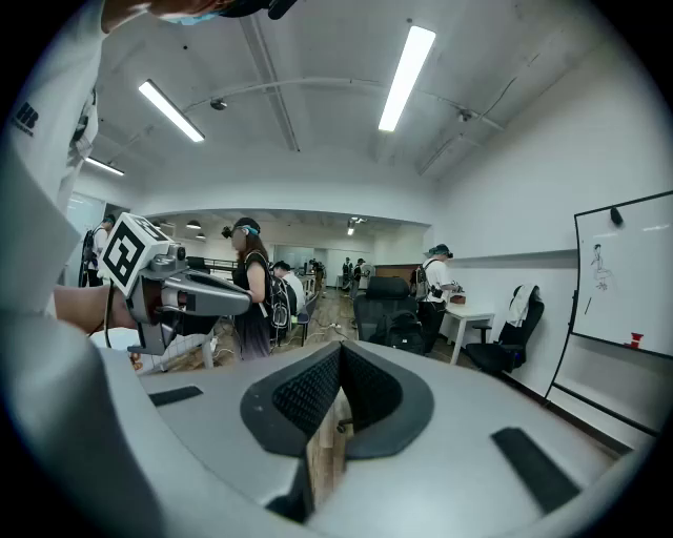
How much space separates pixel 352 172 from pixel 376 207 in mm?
804

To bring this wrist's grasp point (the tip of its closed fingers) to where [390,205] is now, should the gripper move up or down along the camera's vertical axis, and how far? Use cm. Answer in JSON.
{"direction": "up", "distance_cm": 112.6}

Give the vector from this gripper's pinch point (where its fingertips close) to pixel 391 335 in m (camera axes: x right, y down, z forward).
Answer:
(0.308, 0.380, 0.780)

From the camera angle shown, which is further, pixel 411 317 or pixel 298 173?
pixel 298 173

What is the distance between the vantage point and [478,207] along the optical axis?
175.0 cm

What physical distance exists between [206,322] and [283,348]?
2.207 m

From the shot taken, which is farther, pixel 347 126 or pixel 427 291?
pixel 347 126

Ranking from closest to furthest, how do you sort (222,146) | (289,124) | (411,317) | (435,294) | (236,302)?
(236,302) < (411,317) < (435,294) < (289,124) < (222,146)

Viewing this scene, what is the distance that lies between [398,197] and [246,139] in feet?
10.570

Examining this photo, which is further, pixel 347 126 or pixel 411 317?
pixel 347 126

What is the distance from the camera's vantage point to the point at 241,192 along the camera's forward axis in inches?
104.38

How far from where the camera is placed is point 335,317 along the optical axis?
139.52 inches

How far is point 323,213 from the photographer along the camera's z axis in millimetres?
2839

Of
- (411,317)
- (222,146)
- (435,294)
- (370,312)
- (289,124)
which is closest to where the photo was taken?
(411,317)

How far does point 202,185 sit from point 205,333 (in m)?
4.181

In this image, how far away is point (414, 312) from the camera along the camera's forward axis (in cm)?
118.0

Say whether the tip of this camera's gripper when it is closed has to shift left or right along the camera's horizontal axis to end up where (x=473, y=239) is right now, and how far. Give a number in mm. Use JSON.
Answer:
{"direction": "right", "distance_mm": 1893}

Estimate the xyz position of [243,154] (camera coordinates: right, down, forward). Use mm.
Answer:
(-2038, -2266, 2600)

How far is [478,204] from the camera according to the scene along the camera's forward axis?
174.0 cm

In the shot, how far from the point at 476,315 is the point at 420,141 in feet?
8.994

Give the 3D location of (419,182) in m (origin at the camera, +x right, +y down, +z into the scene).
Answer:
(1.511, -1.601, 2.729)

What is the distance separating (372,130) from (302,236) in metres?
3.913

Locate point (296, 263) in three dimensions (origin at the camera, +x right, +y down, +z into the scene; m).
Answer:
(-1.592, -0.029, 5.410)

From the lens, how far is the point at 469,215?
76.61 inches

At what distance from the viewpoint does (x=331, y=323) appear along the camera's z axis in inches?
126.89

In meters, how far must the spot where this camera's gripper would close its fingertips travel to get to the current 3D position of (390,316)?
0.934

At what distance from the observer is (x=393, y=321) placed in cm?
92.3
